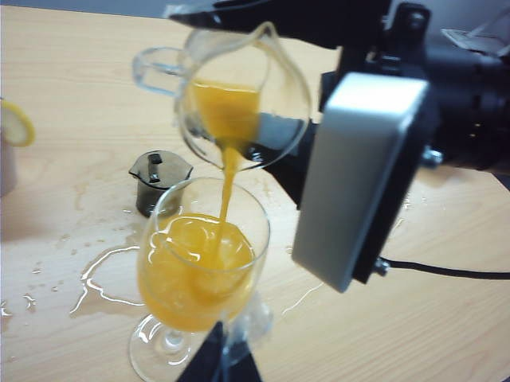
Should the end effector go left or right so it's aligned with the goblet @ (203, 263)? left
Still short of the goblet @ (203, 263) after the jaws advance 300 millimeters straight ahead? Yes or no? no
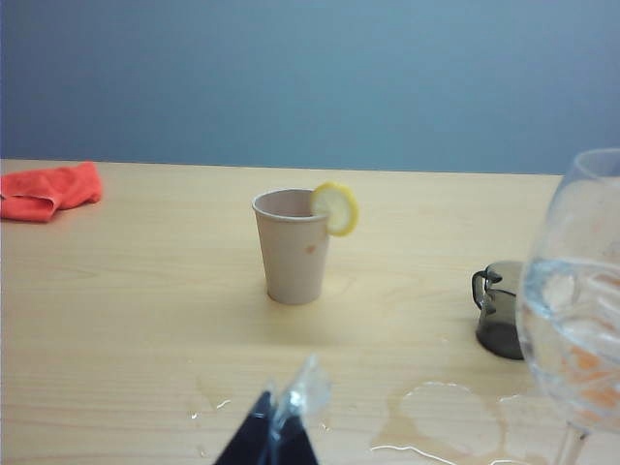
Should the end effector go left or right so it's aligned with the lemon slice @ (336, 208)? right
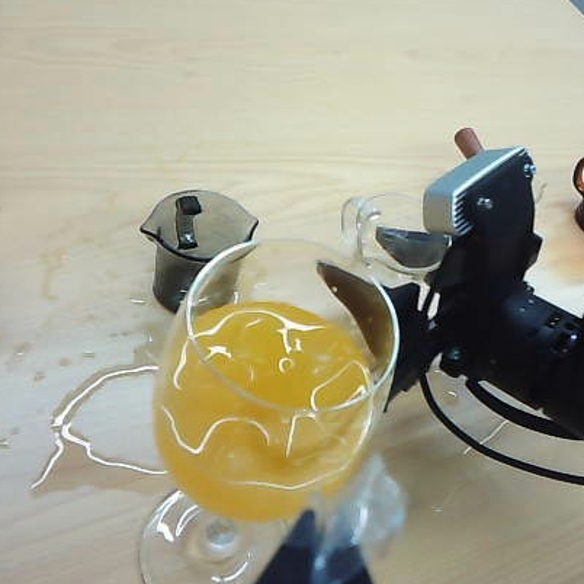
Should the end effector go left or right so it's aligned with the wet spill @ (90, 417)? left
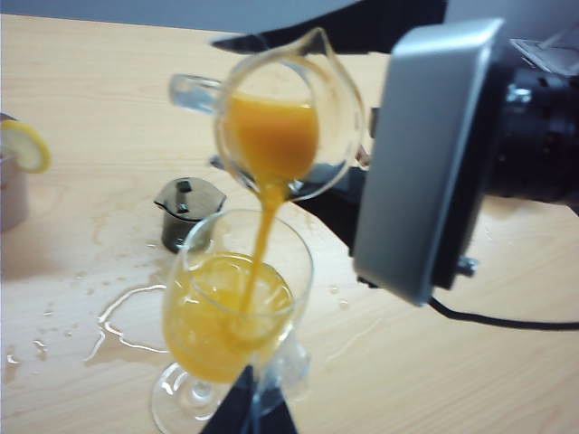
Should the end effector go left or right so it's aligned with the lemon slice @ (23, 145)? left
